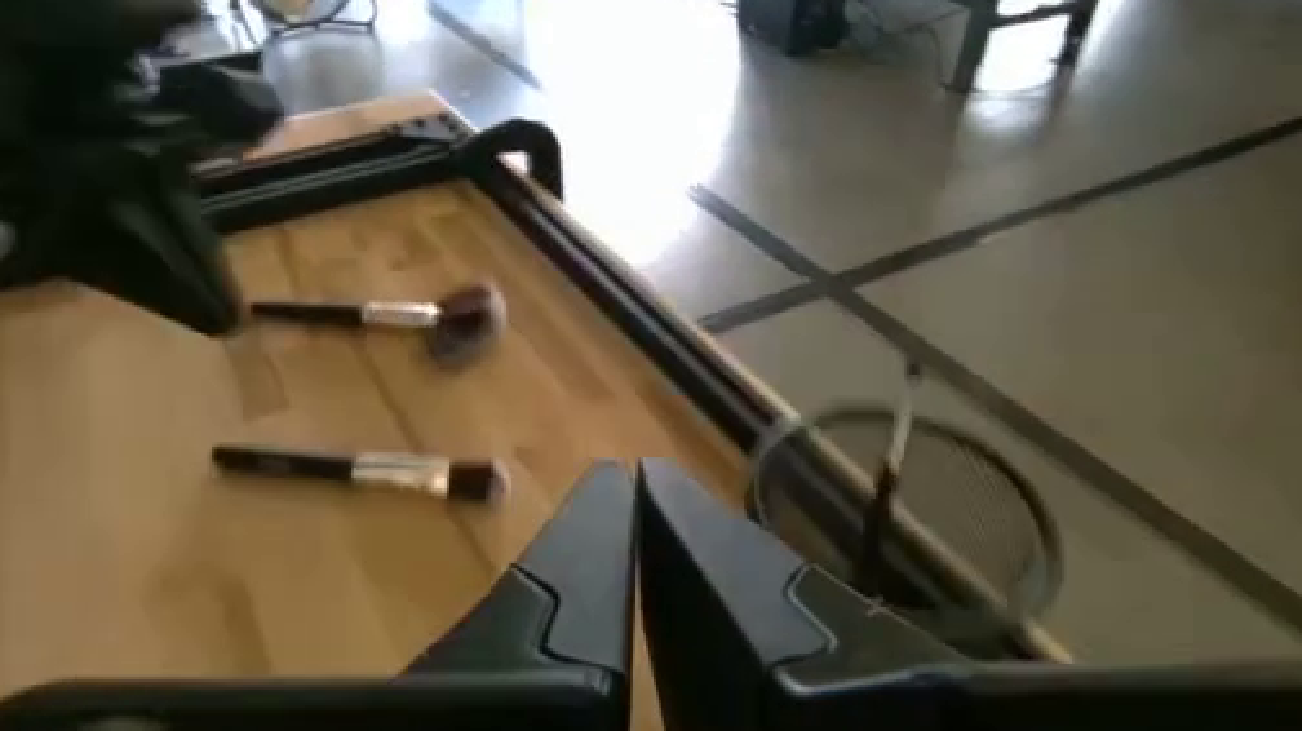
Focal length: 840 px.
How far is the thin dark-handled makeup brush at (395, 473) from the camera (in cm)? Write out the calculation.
True span: about 14.4 cm
Edges: (212, 458), (508, 483)
Span in pixels = sqrt((508 - 212)^2 + (483 - 458)^2) = 297 px
Distance from the camera = focal length * true span / span in pixels = 840 * 14.4 / 297 = 40.7 cm
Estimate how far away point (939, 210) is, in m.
2.31
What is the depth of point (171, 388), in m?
0.45
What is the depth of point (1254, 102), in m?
2.86
